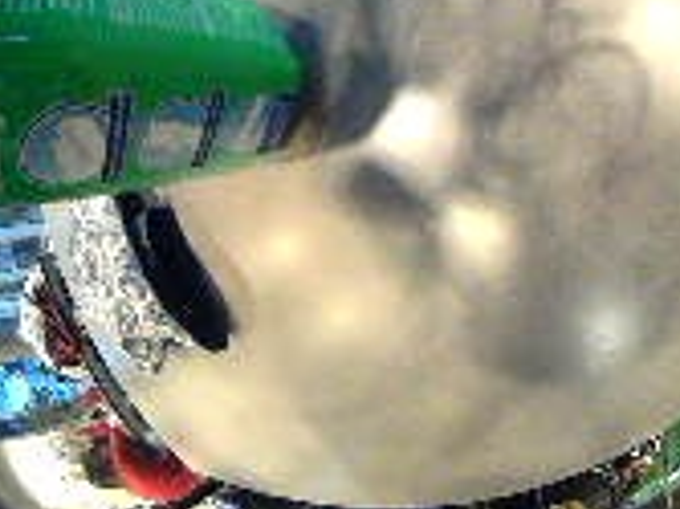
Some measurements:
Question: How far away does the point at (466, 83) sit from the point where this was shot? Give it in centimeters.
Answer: 8.5 cm

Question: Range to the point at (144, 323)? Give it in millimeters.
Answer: 188 mm

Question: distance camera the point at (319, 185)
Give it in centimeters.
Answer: 13.1 cm

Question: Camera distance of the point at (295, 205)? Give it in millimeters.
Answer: 143 mm

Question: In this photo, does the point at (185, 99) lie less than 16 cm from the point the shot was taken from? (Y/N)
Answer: Y

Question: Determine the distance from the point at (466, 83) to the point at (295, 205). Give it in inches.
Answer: 3.6 in

